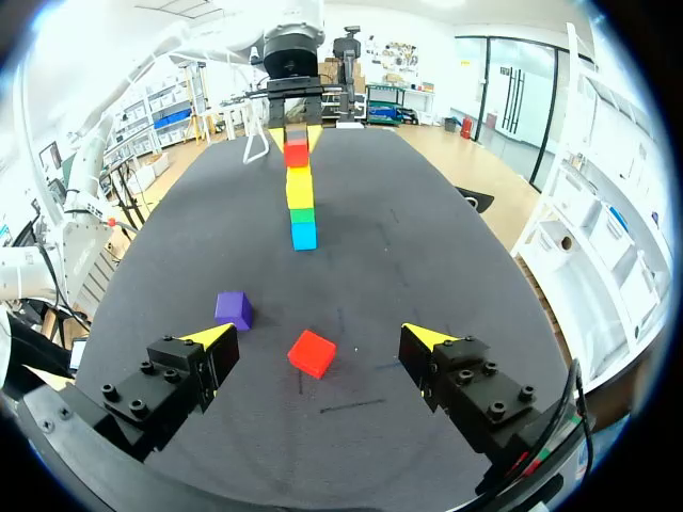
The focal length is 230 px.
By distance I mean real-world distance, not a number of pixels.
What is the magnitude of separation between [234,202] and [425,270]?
1.134ft

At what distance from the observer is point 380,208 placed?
36.6 cm

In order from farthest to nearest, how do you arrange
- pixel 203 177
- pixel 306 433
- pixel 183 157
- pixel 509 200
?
1. pixel 183 157
2. pixel 509 200
3. pixel 203 177
4. pixel 306 433

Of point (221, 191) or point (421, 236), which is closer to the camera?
point (421, 236)

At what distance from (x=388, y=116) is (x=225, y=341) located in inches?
173.56

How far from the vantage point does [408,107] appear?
376.8 cm

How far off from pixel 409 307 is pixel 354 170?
0.339 metres

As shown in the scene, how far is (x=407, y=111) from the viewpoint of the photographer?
361.3 centimetres

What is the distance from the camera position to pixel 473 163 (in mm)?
2478

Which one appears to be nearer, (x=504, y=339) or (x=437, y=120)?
(x=504, y=339)

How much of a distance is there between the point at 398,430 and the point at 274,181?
45.4cm

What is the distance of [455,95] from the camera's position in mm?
3427

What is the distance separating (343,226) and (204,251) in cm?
21.2

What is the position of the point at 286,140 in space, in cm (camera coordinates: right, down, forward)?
(-5.5, -14.6, 27.7)

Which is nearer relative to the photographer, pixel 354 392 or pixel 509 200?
pixel 354 392

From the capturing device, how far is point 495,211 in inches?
66.68

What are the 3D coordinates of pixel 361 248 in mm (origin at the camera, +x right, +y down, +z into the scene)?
(46, -1, 302)

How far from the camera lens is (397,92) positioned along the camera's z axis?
3.408 metres

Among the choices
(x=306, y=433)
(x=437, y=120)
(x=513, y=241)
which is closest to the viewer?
(x=306, y=433)

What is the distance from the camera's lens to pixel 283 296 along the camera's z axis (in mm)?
250

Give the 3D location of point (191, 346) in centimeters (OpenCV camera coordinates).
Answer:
(-5.1, 3.7, 6.8)

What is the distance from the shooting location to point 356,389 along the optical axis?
17.4cm

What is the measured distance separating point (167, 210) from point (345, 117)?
2.565 metres
